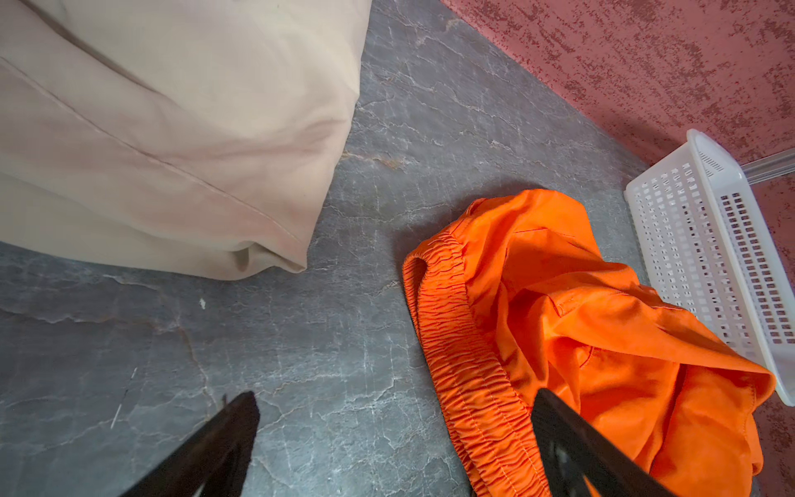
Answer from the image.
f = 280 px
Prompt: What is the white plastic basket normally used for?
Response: It is used for holding and carrying things such as laundry.

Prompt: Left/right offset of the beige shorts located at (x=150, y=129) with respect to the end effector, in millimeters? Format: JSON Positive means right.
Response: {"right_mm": -120}

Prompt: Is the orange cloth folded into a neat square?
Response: No, it's crumpled.

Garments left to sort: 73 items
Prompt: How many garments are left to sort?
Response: 73 items.

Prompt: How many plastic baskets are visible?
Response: One.

